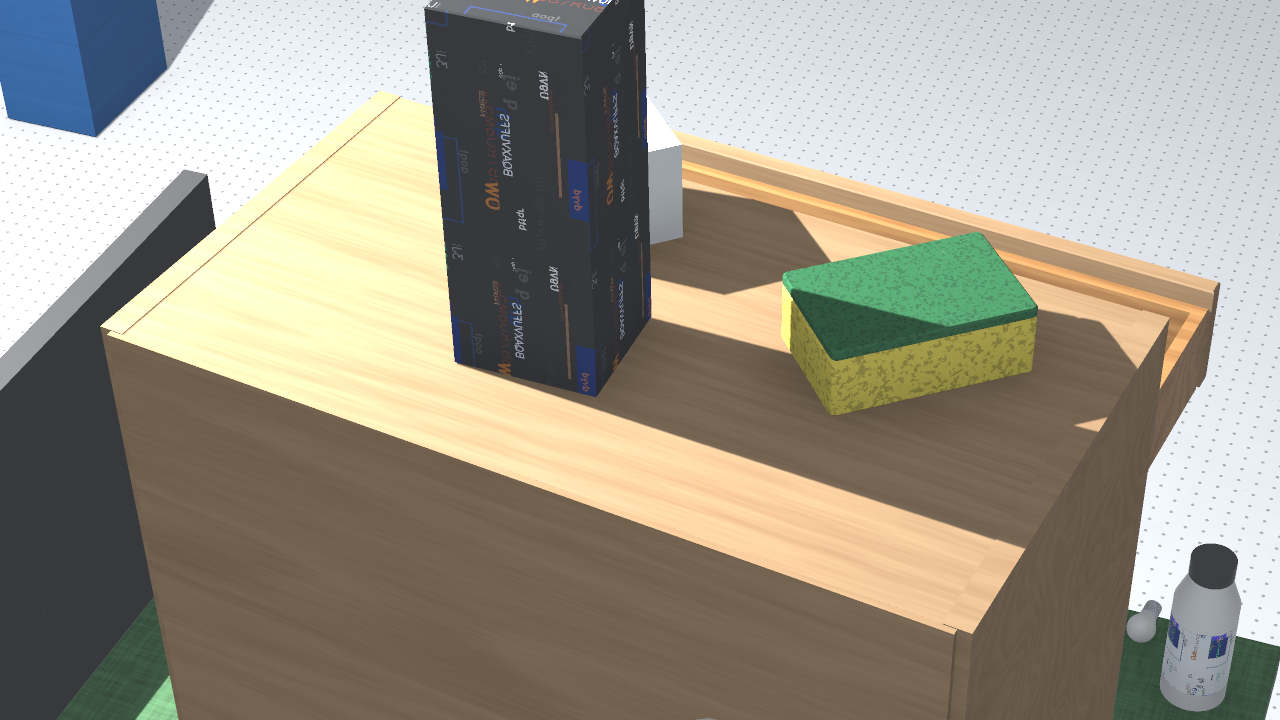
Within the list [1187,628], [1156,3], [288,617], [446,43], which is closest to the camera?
[446,43]

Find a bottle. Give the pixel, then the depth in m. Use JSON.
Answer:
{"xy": [1202, 630], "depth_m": 1.570}

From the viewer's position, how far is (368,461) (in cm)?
116.7

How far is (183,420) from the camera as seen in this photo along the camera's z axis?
122.3cm

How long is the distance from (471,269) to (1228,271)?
7.058 feet

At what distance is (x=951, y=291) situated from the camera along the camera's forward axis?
1161 mm

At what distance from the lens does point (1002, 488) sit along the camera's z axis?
110.8cm

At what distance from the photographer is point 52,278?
10.396ft

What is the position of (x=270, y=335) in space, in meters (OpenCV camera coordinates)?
(-0.186, -0.012, 1.211)

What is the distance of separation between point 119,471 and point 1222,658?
79.6cm

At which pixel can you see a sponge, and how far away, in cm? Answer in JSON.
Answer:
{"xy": [907, 322], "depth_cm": 114.2}

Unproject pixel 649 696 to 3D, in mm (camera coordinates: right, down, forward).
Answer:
(5, 162, 1161)

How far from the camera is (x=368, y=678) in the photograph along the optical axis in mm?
1270

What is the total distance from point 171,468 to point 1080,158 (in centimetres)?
228.3

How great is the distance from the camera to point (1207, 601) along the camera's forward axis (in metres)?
1.56

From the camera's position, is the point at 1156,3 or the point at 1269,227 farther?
the point at 1156,3

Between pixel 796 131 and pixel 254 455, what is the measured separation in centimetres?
227.2

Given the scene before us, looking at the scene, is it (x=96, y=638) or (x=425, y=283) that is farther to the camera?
(x=96, y=638)

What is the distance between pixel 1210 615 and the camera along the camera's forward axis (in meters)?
1.56
